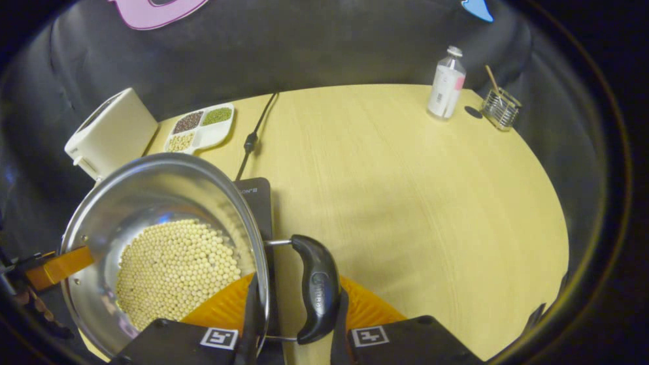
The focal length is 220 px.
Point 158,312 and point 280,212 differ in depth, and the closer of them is point 158,312.
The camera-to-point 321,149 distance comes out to 14 inches.
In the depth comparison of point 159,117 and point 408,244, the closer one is point 408,244.
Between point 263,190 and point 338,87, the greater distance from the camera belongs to point 338,87.
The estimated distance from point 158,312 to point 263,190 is 8 inches.
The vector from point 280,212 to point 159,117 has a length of 19 inches.
